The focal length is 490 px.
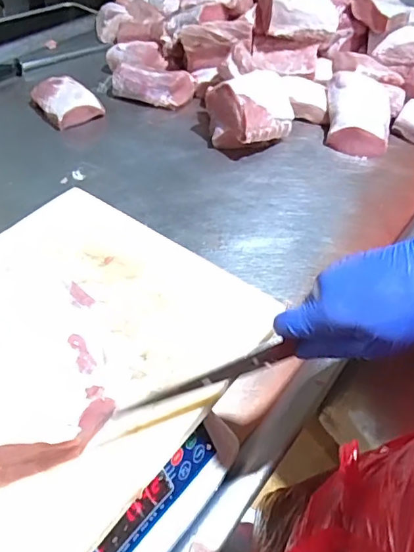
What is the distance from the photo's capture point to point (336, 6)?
1176mm

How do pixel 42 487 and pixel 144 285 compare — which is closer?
pixel 42 487

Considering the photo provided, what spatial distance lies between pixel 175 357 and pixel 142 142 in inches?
27.03

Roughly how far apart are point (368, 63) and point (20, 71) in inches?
33.70

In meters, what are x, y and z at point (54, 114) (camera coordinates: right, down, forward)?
(-0.330, -0.350, 1.040)

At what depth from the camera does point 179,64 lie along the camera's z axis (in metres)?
1.247

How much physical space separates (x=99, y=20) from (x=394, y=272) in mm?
1407

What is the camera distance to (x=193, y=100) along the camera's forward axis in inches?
46.50

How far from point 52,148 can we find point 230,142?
367mm

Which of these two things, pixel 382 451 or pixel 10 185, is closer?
pixel 382 451

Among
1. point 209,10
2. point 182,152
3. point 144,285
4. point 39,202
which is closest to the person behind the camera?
point 144,285

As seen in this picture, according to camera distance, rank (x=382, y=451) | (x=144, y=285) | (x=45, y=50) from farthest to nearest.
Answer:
(x=45, y=50) → (x=144, y=285) → (x=382, y=451)

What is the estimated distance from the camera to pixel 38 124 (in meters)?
1.071

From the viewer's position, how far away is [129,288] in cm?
49.2

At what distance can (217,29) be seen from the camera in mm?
1124

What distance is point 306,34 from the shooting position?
1.115 m

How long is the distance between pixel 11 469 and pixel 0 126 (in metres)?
0.923

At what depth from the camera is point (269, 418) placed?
589mm

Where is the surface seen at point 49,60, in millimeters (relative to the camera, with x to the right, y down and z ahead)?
(-427, -584, 1296)

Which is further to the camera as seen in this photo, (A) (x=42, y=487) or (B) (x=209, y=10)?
(B) (x=209, y=10)

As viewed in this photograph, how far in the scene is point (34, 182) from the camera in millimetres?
919

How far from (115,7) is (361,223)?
1.050 metres

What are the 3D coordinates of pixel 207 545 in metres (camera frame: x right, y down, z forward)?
(0.001, 0.265, 0.482)
